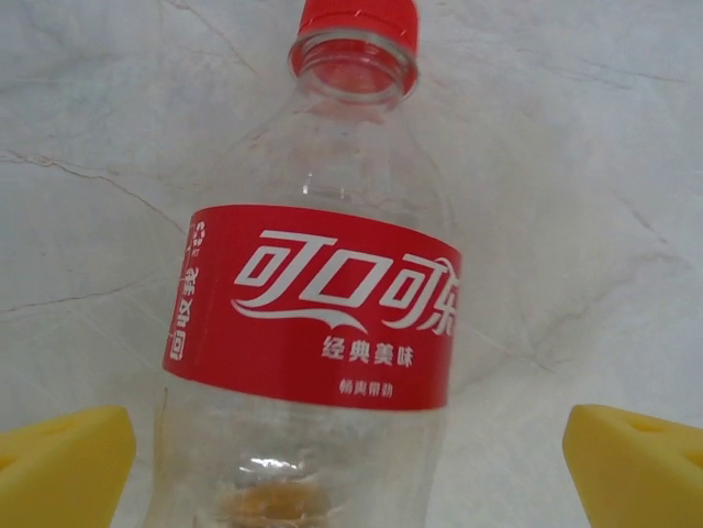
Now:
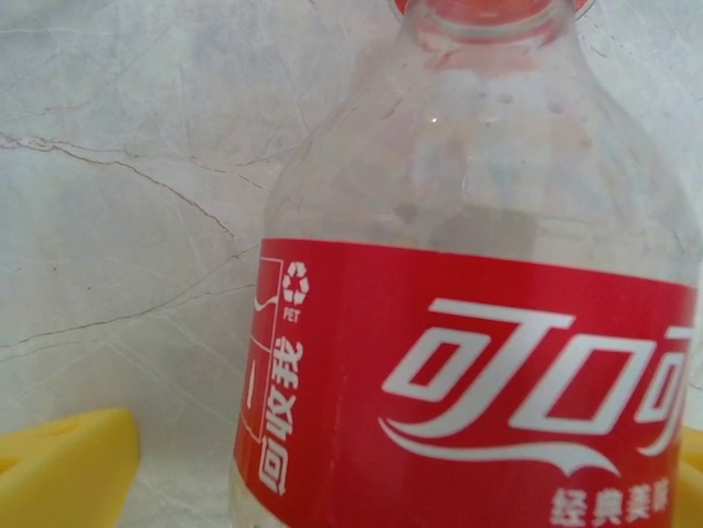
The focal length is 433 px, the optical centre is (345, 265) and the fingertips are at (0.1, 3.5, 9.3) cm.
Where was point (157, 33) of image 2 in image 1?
[140, 88]
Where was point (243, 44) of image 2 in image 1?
[204, 99]
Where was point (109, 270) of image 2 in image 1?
[86, 257]
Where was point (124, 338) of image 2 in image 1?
[93, 310]
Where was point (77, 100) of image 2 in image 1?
[74, 131]
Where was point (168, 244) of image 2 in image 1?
[135, 240]
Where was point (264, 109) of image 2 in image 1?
[216, 144]
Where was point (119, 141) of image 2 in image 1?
[103, 162]
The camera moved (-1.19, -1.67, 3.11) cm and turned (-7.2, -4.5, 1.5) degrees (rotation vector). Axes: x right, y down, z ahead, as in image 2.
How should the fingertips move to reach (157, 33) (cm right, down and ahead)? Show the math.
Same point in image 1: (140, 88)
Lens distortion: small
With the camera's turn undone = (140, 88) rotated by (7.2, 4.5, -1.5) degrees = (164, 34)
Parallax in x = 164 - 157 = 7 px, too small to triangulate
Depth ≈ 9.1 cm
Right of the camera = (x - centre x) · depth / focal length = (157 - 345) · 9.1 / 433 = -4.0 cm
Down from the camera = (y - centre y) · depth / focal length = (33 - 265) · 9.1 / 433 = -4.9 cm
Offset = (right, down, depth) - fingertips = (-4.0, -4.9, 9.1) - (0.1, 3.5, 9.3) = (-4.1, -8.4, -0.2) cm
Between the fingers? no
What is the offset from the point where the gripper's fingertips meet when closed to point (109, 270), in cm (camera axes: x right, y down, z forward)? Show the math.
Same point in image 1: (86, 257)
Lens distortion: small
With the camera's turn undone = (86, 257) rotated by (7.2, 4.5, -1.5) degrees = (127, 210)
Parallax in y = 210 - 270 = -60 px
Pixels from centre = 210 - 265 = -55 px
Depth = (focal length · move down - pixels from centre · move ahead) / parallax = (433 · (-1.67) - (-55) · 3.11) / (-60) = (-723.11 - (-171.05)) / (-60) = -552.06 / (-60) = 9.2 cm
Right of the camera = (x - centre x) · depth / focal length = (109 - 345) · 9.2 / 433 = -5.0 cm
Down from the camera = (y - centre y) · depth / focal length = (270 - 265) · 9.2 / 433 = 0.1 cm
Offset = (right, down, depth) - fingertips = (-5.0, 0.1, 9.2) - (0.1, 3.5, 9.3) = (-5.1, -3.4, -0.1) cm
Between the fingers? no
